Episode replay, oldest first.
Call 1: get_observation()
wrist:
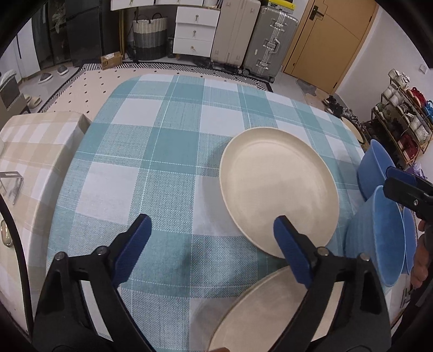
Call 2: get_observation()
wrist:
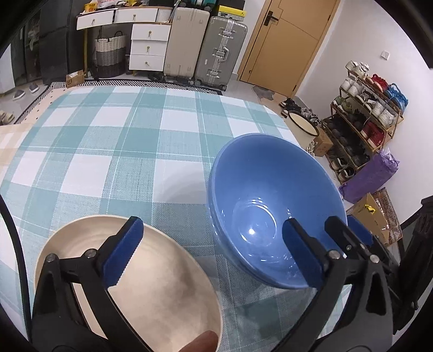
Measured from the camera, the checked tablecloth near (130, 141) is 31.8 centimetres away.
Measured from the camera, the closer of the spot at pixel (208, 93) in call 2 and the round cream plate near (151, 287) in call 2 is the round cream plate near (151, 287) in call 2.
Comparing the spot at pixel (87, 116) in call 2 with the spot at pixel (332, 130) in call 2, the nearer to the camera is the spot at pixel (87, 116) in call 2.
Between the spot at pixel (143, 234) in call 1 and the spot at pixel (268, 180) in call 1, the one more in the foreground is the spot at pixel (143, 234) in call 1.
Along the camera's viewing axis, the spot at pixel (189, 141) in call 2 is 36.3 centimetres out.
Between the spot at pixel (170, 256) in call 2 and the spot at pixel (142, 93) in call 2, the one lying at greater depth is the spot at pixel (142, 93) in call 2.
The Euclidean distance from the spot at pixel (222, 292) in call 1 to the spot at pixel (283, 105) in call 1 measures 44.9 centimetres.
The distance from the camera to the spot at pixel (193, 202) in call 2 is 27.5 centimetres.
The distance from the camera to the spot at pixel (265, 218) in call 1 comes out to 22.0 centimetres.
